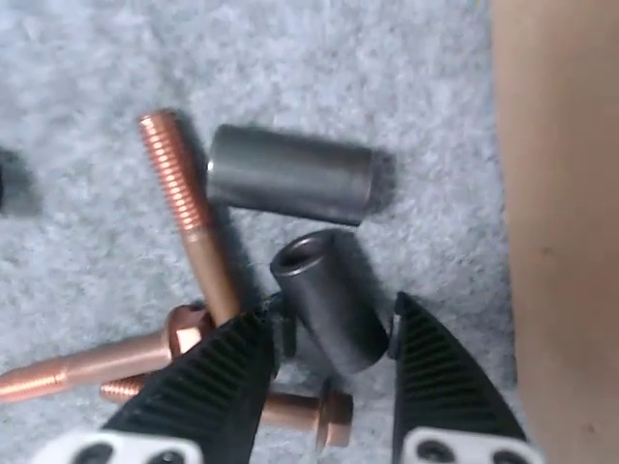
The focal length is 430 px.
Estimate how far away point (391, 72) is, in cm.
9.6
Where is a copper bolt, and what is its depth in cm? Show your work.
Location: (170, 157)
Opposite edges: (153, 112), (231, 317)
Apparent span = sqrt((231 - 153)**2 + (317 - 112)**2) = 219 px
Actual span ~ 5.2 cm
Distance = focal length * actual span / apparent span = 430 * 5.2 / 219 = 10.2 cm
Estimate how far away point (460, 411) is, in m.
0.08
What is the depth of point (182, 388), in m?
0.09
